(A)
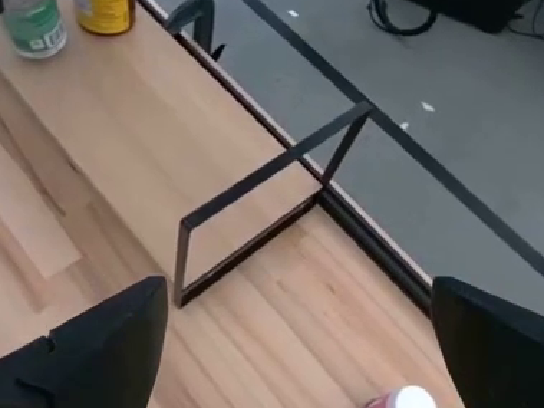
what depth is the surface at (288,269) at 51.8 cm.
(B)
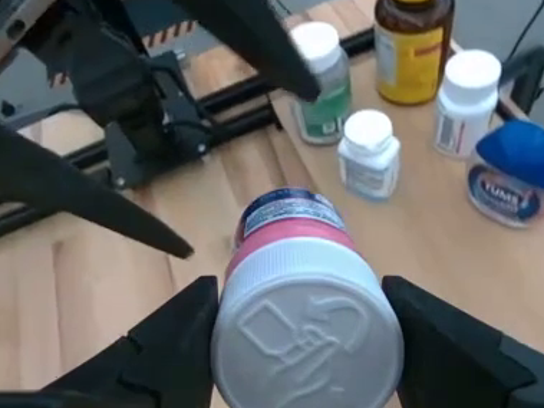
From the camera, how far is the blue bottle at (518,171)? 35.4 cm.
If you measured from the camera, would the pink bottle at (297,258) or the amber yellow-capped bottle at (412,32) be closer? The pink bottle.
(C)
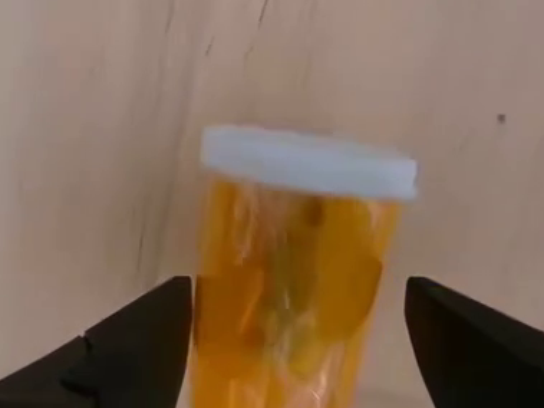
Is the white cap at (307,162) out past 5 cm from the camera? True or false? True.
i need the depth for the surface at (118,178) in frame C 12.6 cm.
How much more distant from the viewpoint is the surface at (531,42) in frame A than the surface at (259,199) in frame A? 186.7 cm.
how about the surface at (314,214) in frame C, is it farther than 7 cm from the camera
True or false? True.
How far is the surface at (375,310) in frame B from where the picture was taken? 8.8 cm.
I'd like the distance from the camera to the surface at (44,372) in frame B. 47.9 cm.
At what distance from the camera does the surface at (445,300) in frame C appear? 9.1 cm.
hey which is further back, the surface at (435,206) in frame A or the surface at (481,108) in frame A The surface at (481,108) in frame A.
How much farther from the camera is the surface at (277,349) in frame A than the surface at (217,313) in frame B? 37.7 cm.
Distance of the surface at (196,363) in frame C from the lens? 9.8 cm.
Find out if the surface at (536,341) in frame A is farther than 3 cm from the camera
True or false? True.
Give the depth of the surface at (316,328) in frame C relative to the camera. 9.3 cm.
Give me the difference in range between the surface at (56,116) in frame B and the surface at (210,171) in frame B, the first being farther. 11.6 cm.
